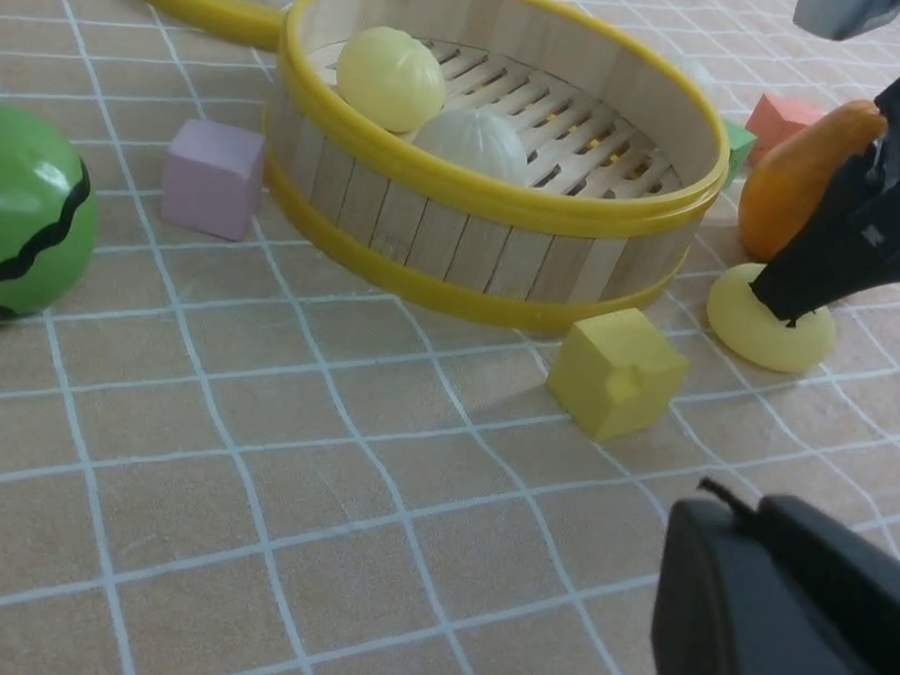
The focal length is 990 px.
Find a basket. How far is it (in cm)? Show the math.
Location: (547, 254)
Endpoints: (277, 82), (699, 223)
Span in pixels = sqrt((699 - 277)^2 + (223 - 82)^2) = 445 px
Physical span ≈ 19.7 cm
Distance = focal length * physical span / span in pixels = 990 * 19.7 / 445 = 43.8 cm
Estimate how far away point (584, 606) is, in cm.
33.0
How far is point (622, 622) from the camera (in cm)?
32.9
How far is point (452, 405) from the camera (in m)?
0.388
